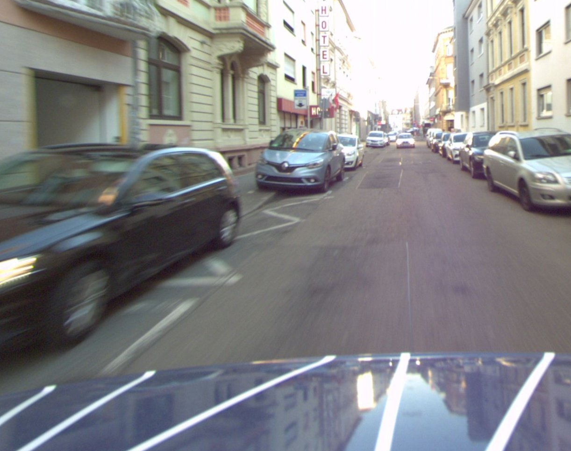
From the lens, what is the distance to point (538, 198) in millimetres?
6486

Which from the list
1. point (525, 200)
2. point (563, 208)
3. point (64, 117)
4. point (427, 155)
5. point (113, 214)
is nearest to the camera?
point (113, 214)

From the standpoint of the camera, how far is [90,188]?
5.50 m

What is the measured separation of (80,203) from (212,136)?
28.0ft

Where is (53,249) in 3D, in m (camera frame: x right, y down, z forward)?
(-1.58, 0.12, 3.74)

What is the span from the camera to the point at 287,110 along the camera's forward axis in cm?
2047

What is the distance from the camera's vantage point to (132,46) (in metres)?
9.43

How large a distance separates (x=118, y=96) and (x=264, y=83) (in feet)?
32.6

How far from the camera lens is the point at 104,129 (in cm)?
994

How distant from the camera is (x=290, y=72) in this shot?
72.5ft

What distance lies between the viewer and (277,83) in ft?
64.6

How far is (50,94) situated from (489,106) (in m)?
25.2

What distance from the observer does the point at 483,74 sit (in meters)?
28.6

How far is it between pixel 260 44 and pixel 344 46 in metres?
26.6

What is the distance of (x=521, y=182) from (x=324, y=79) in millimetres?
24993

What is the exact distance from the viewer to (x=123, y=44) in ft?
30.4

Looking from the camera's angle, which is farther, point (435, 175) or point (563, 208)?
point (435, 175)

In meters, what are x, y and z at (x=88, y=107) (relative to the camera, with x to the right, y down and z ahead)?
(-3.90, -2.52, 9.95)

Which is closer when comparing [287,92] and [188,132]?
[188,132]

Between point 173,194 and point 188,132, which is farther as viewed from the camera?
point 188,132

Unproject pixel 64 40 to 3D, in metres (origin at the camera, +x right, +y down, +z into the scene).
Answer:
(-3.66, -3.22, 8.16)

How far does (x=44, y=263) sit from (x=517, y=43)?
72.8 ft

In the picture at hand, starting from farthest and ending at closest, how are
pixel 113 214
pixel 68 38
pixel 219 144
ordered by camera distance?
pixel 219 144
pixel 68 38
pixel 113 214
